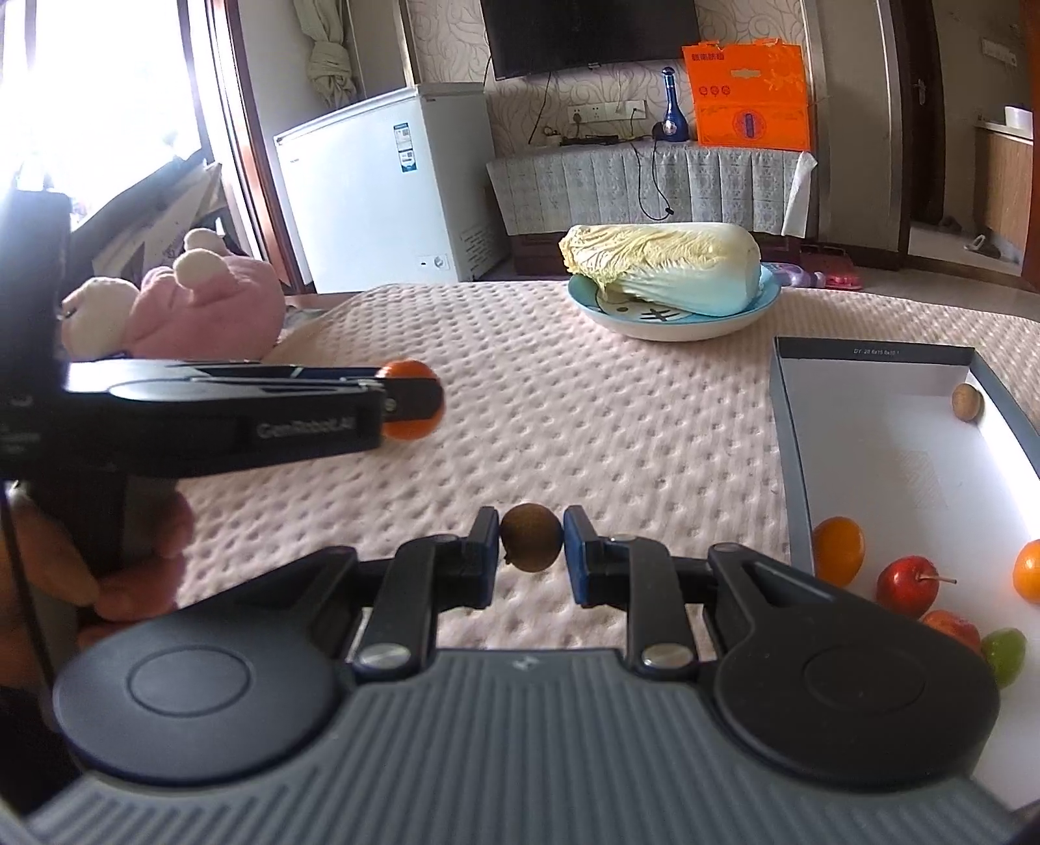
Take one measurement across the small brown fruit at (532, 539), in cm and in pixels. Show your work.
True size ≈ 1.9 cm
Opposite edges: (524, 503), (540, 572)
Apparent size = √((540 − 524)² + (572 − 503)²) = 71 px
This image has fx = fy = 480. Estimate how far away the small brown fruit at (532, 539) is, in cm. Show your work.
Depth = focal length × true size / apparent size = 480 × 1.9 / 71 = 12.8 cm
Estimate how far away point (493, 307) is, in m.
0.527
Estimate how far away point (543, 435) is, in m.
0.324
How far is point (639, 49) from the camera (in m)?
1.567
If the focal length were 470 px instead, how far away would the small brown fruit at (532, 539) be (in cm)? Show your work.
Depth = focal length × true size / apparent size = 470 × 1.9 / 71 = 12.6 cm
